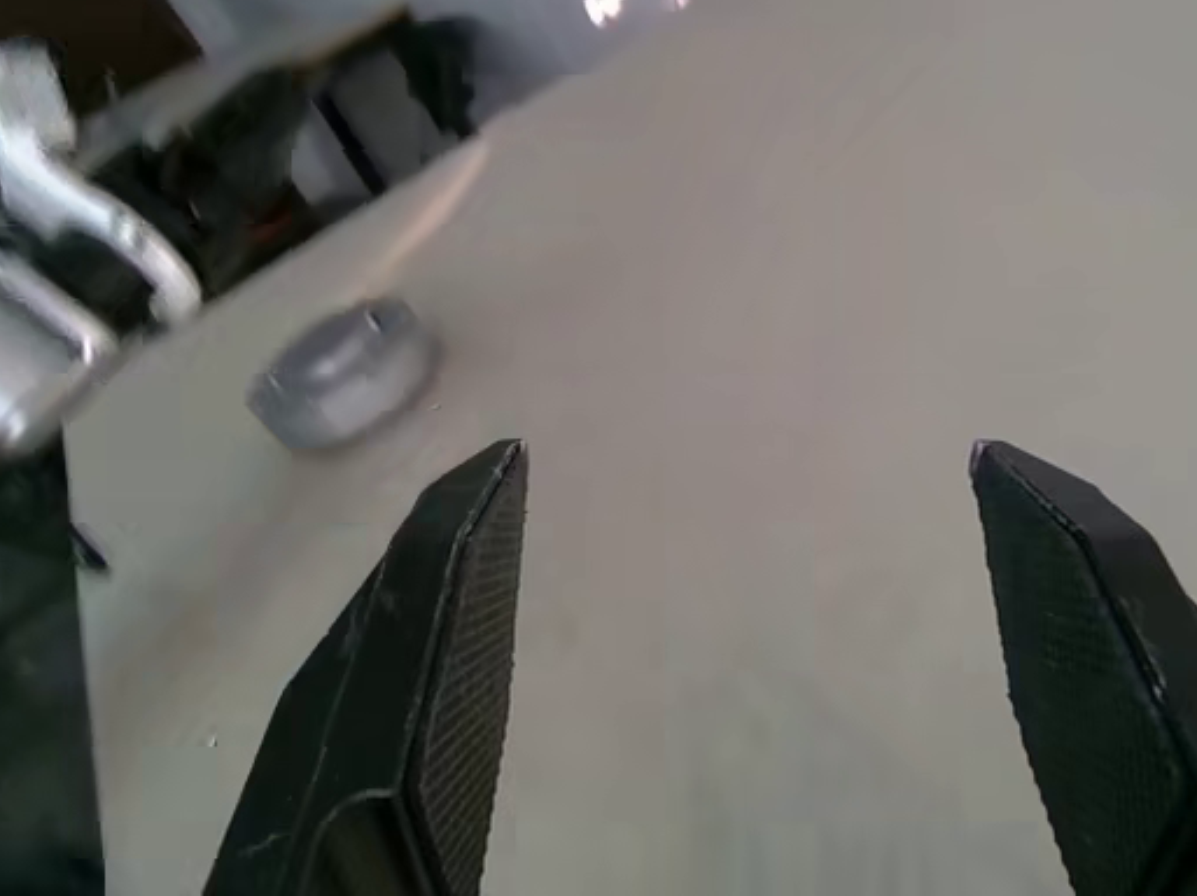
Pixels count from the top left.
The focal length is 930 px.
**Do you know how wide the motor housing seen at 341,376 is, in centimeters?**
6.2 cm

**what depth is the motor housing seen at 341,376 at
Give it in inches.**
17.9 in

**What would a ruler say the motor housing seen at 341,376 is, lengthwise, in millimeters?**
92 mm

